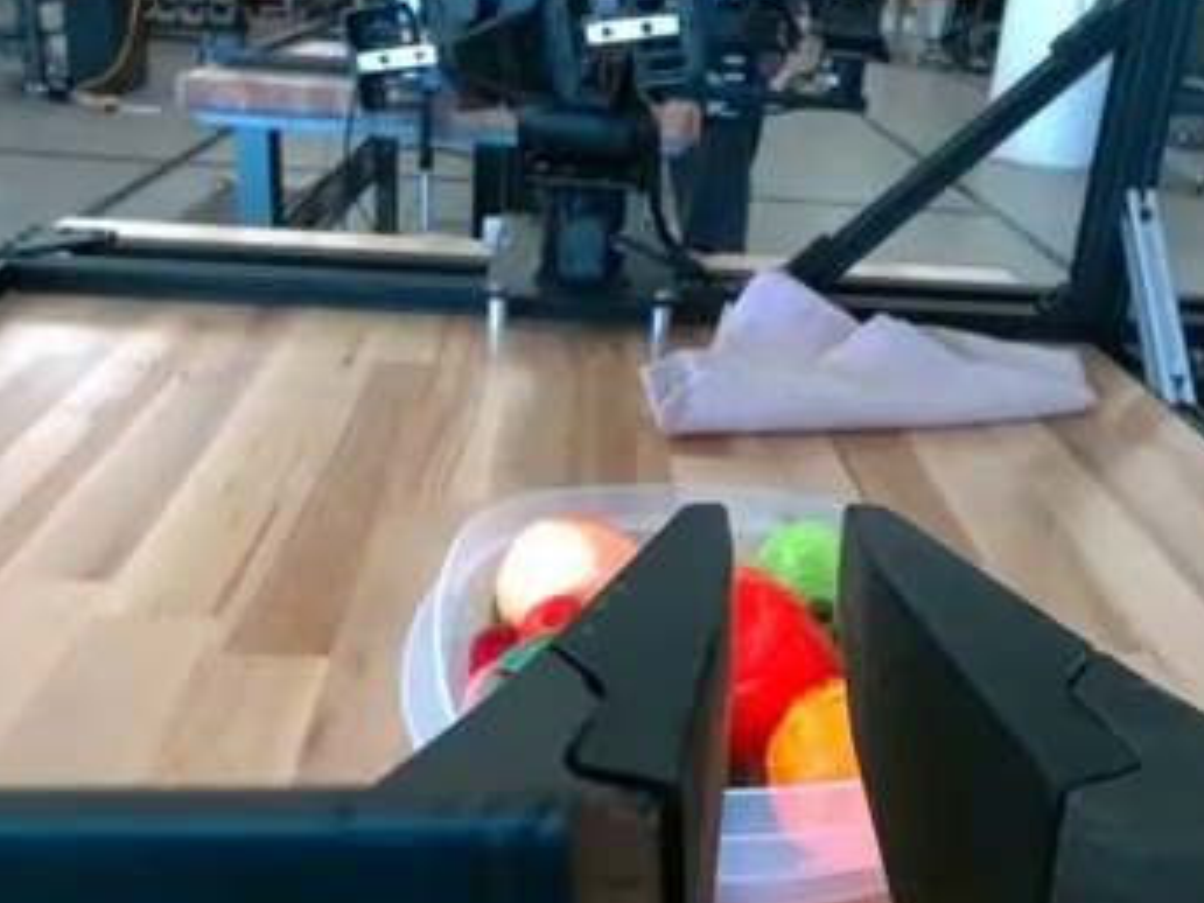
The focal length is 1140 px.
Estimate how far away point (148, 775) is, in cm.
33.4
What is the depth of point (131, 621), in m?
0.404
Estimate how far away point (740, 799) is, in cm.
28.8
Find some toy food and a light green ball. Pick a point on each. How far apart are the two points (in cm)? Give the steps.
Toy food: at (572, 551), depth ≈ 37.0 cm
Light green ball: at (799, 561), depth ≈ 37.9 cm
Offset across the image ≈ 7.5 cm
Depth offset = 37.9 - 37.0 = 0.9 cm
Distance = sqrt(offset across the image^2 + depth offset^2) = sqrt(7.5^2 + 0.9^2) = 7.6 cm
